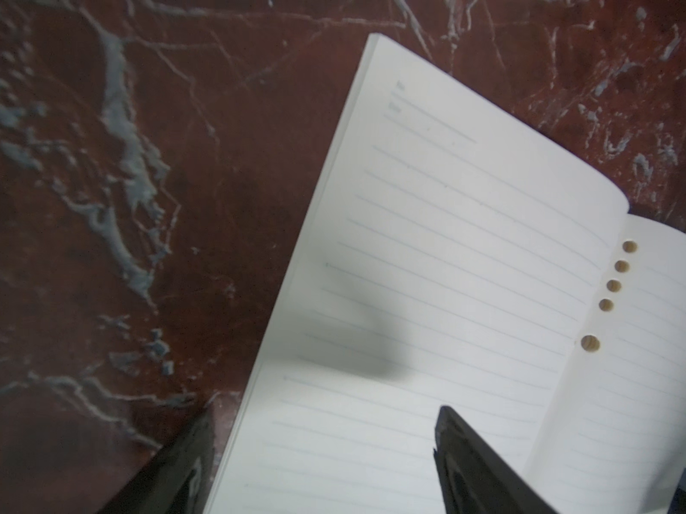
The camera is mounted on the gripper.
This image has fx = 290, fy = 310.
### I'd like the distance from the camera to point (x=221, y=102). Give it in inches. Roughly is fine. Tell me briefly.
It's roughly 3 inches from the lens.

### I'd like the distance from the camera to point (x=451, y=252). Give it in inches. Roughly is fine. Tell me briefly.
It's roughly 5 inches from the lens.

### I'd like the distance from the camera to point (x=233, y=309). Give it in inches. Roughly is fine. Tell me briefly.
It's roughly 4 inches from the lens.

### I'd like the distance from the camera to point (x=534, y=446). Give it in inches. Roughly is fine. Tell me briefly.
It's roughly 6 inches from the lens.

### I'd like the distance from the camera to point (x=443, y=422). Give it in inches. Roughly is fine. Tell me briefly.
It's roughly 4 inches from the lens.

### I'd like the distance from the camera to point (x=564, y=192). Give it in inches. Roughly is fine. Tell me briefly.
It's roughly 5 inches from the lens.

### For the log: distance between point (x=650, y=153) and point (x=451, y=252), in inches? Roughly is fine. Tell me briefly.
Somewhere around 5 inches.

